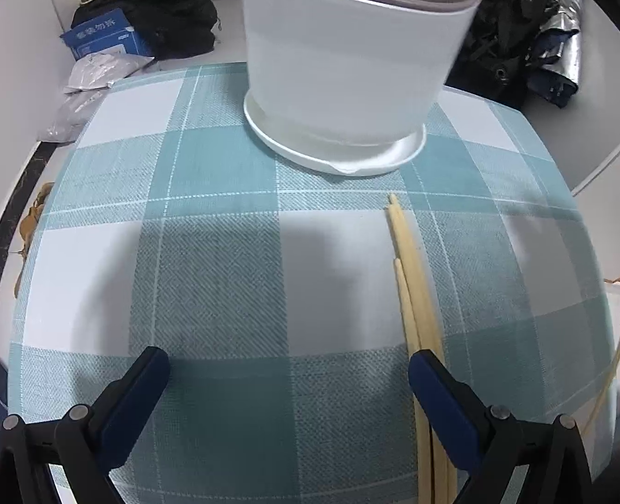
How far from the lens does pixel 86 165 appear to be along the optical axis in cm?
14.3

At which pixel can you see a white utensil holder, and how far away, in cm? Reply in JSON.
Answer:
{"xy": [352, 64], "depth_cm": 9.2}

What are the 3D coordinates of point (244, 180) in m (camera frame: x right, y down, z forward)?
(-0.035, -0.039, 0.149)

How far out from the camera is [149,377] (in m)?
0.082

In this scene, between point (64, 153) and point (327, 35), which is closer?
point (327, 35)

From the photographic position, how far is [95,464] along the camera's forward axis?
0.036 metres

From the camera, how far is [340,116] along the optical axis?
0.390 ft

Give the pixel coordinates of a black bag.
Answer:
[162, 17]

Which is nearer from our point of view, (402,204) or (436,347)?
(436,347)

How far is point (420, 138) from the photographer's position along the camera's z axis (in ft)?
0.515

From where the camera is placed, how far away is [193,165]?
0.150 meters

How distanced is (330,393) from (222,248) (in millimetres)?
81

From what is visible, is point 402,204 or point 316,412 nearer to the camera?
point 316,412

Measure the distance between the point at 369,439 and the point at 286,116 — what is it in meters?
0.151

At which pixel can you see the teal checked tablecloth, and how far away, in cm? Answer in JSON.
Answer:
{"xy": [217, 257], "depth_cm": 12.7}

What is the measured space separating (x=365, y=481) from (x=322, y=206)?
13.3 cm

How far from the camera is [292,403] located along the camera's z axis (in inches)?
4.06

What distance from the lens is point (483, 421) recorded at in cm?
5.9

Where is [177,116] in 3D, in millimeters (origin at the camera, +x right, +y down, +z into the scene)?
(-90, -98, 169)

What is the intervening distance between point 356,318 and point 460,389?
57 millimetres
